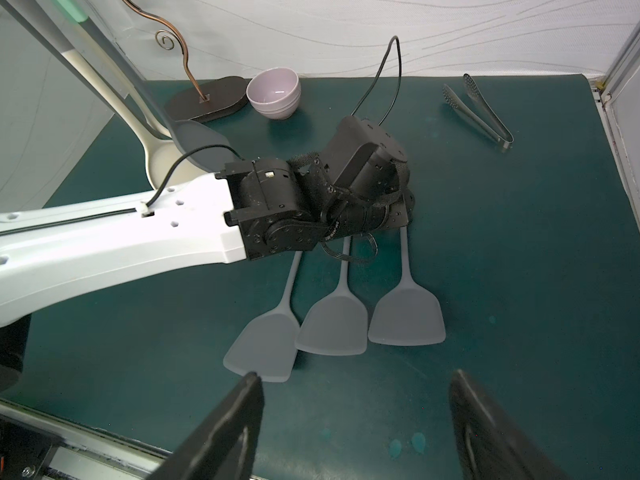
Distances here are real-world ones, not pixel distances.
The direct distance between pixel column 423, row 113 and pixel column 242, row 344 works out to 52.5 cm.
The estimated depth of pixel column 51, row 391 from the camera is 46.5 cm.
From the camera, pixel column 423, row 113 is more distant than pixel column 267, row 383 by 15.2 cm.
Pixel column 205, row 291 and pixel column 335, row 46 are 57.2 cm apart.
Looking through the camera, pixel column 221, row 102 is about 67.3 cm away.
